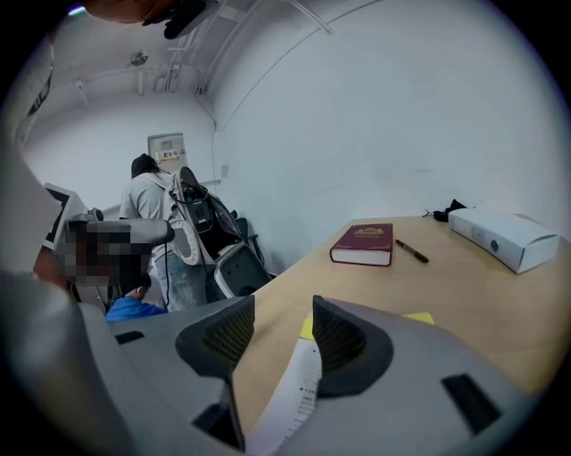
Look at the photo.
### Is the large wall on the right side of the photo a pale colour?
Yes, the wall is a pale, whitish colour.

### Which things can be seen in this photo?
In view are a dark red book, a pen, a white box, a small black item and a strip of printed paper on a wooden table, with gripper jaws in front and a standing person in the background.

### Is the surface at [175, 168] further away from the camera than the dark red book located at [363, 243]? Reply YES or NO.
YES

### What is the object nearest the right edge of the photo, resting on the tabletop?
It is a white box.

